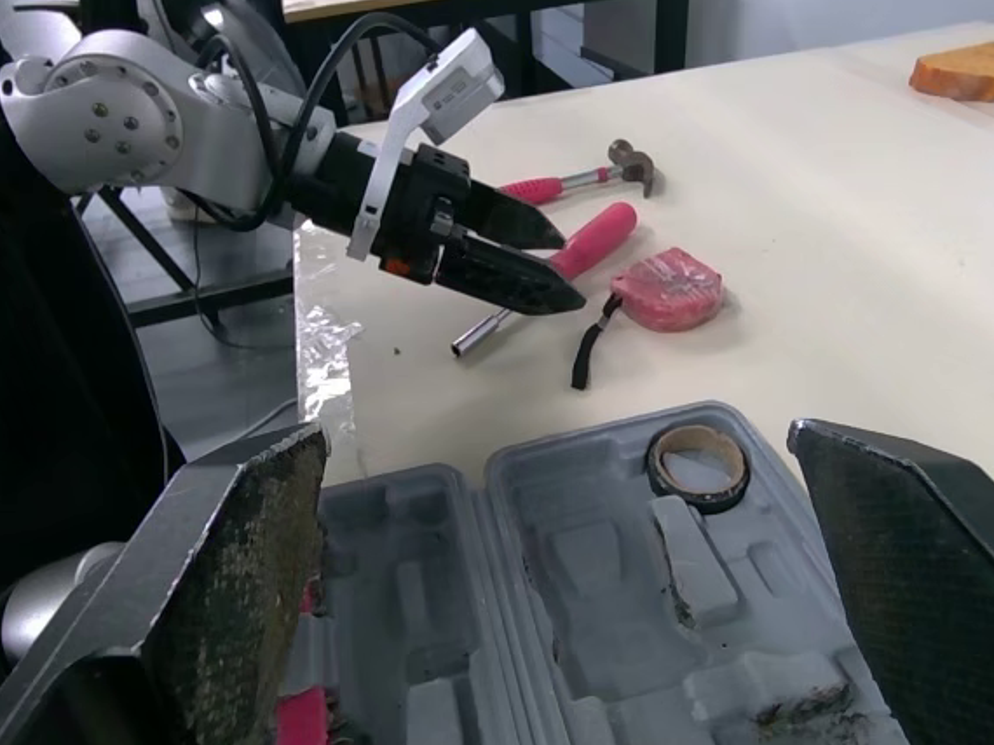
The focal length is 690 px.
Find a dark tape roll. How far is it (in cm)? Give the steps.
Pixel: (677, 438)
Endpoints: (650, 446), (746, 487)
Apparent size = √((746 - 650)² + (487 - 446)²) = 104 px
Actual size ≈ 4.4 cm
Distance = focal length · actual size / apparent size = 690 · 4.4 / 104 = 29.2 cm
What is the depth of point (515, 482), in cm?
30.3
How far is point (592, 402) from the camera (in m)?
0.348
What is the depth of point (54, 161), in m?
0.293
